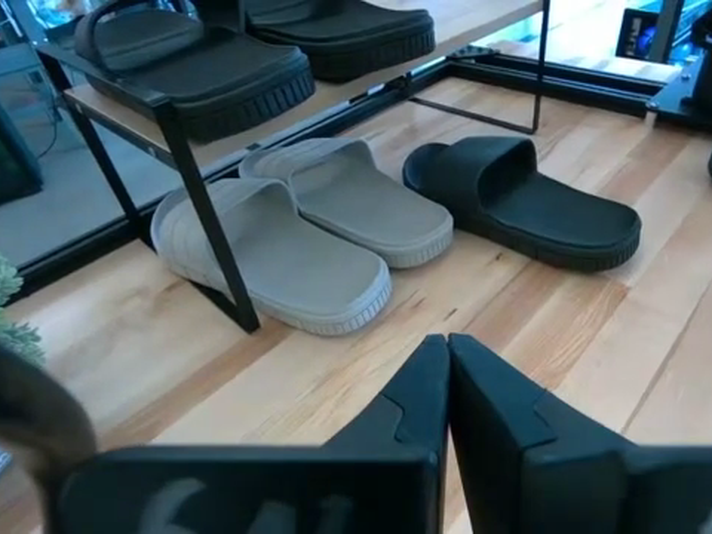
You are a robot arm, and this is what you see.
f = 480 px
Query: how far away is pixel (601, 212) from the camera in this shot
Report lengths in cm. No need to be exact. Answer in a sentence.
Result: The depth is 39 cm.
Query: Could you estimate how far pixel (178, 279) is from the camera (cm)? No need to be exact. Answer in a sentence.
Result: It's 44 cm away.
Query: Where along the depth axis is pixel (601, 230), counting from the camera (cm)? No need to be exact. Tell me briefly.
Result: Maybe 37 cm.
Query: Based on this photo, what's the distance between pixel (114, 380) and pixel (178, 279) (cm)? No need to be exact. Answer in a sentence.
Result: It's about 11 cm.
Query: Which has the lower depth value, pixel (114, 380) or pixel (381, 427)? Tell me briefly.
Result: Pixel (381, 427), I think.
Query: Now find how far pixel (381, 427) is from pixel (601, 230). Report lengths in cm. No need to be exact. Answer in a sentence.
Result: It comes to 37 cm.
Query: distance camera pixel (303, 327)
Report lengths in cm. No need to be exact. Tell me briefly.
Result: Somewhere near 36 cm.
